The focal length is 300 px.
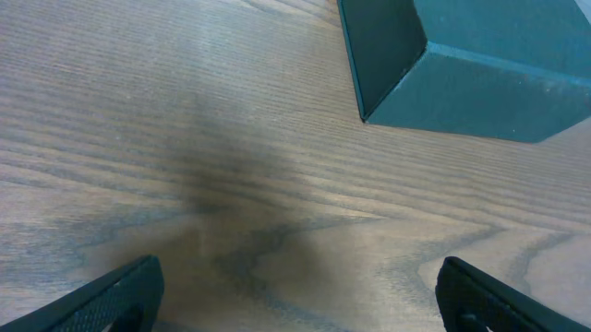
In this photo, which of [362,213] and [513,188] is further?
[513,188]

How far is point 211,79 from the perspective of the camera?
0.714 feet

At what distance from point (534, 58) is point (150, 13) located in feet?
0.924

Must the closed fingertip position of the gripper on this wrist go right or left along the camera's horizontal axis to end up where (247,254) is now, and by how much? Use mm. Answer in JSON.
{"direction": "left", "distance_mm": 28}

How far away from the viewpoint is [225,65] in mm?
227

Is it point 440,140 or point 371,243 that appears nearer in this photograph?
point 371,243

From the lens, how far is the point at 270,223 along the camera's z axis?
18.5 cm

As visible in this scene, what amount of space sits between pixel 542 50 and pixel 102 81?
1.006 ft

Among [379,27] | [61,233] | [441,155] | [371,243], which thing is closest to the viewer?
[61,233]

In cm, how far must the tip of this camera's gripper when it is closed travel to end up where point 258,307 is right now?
8.4

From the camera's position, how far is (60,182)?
160 millimetres

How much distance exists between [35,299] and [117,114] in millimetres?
106

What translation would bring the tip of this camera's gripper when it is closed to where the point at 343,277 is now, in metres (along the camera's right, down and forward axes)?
(0.029, 0.035, 0.090)

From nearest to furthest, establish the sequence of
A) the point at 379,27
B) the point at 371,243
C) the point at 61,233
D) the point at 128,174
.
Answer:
the point at 61,233, the point at 128,174, the point at 371,243, the point at 379,27

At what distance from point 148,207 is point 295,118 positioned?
4.58 inches

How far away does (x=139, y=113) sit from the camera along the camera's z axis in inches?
7.48

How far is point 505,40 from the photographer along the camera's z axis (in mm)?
205

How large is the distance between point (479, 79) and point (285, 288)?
0.188m

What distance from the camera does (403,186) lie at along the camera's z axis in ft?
0.751

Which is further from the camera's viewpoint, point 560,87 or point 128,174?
point 560,87

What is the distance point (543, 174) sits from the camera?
0.942 ft

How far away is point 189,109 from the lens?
0.202 metres

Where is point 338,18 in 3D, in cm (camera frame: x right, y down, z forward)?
(4.0, -14.6, 29.4)

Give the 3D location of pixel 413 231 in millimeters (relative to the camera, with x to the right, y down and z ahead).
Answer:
(83, 46, 215)

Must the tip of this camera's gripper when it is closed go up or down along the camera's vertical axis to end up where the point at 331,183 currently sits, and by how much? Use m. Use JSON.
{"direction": "up", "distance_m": 0.022}

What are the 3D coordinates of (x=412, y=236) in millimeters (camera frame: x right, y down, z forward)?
(82, 50, 212)

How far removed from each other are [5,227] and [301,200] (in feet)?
0.509
